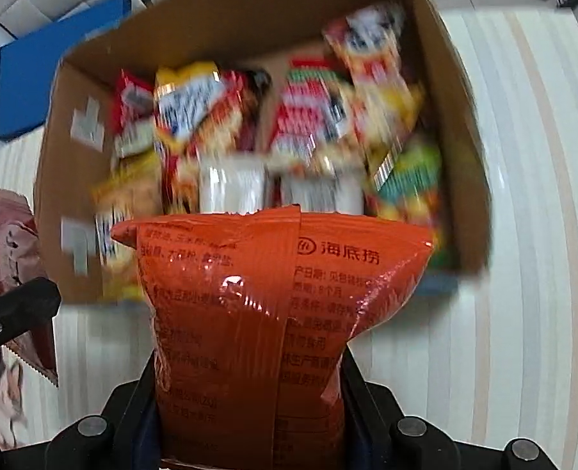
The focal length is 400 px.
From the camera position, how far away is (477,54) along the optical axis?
1.017 ft

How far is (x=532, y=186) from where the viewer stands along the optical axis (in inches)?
10.91

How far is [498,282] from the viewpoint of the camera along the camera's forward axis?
0.275m

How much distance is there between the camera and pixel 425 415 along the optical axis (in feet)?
0.897

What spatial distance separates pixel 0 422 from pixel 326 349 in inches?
24.09

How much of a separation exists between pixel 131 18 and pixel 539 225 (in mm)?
388

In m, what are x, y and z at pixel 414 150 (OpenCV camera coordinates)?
(0.096, -0.064, 0.284)

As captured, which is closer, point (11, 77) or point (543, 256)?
point (543, 256)

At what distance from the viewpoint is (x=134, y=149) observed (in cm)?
35.2

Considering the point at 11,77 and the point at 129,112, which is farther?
the point at 11,77

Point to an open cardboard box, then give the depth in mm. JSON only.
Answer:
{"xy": [453, 95], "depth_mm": 220}

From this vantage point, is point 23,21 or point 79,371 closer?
point 79,371

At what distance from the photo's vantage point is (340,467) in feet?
0.267

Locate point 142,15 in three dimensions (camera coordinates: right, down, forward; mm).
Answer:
(-125, -198, 294)

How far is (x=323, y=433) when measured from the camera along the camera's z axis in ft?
0.265

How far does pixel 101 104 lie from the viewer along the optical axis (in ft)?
1.240

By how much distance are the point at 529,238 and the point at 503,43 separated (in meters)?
0.185

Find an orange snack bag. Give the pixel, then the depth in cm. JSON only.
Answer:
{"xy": [267, 327], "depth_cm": 7.8}

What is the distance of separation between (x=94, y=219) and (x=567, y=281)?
43.2 centimetres
